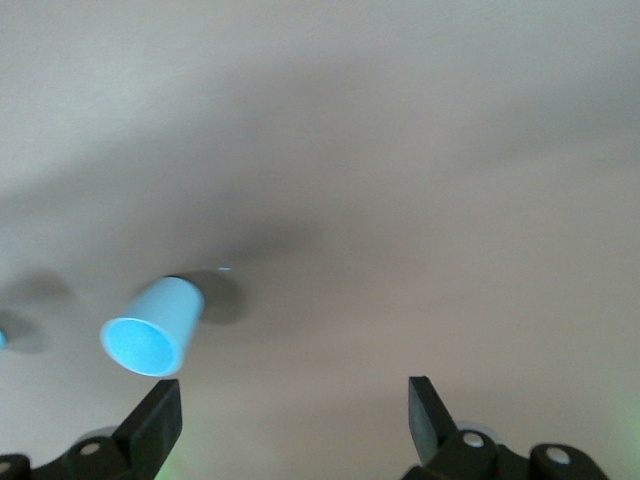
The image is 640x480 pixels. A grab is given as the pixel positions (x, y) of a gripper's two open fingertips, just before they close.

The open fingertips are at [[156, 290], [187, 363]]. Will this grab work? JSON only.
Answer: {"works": true}

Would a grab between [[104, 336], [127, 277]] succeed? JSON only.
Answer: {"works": false, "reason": "slips"}

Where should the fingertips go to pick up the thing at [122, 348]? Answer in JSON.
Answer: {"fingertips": [[113, 304], [196, 354]]}

